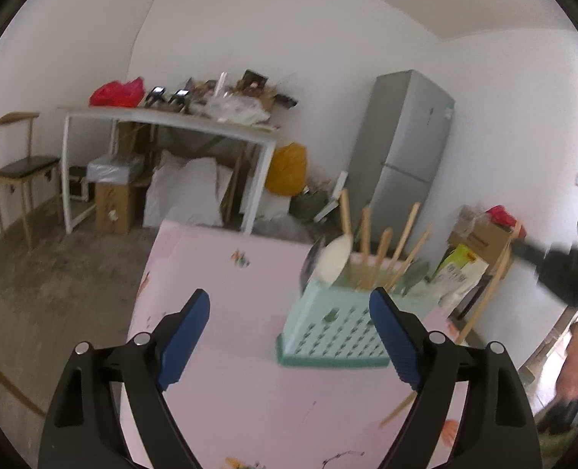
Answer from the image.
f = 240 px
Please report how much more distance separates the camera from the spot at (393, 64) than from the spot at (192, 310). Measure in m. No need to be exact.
1.7
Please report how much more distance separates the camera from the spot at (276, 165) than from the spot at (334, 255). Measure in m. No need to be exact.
1.5
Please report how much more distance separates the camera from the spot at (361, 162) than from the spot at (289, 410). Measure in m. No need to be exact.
1.8
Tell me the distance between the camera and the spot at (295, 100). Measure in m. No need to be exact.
1.8
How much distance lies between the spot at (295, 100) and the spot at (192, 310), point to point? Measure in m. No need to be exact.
2.1
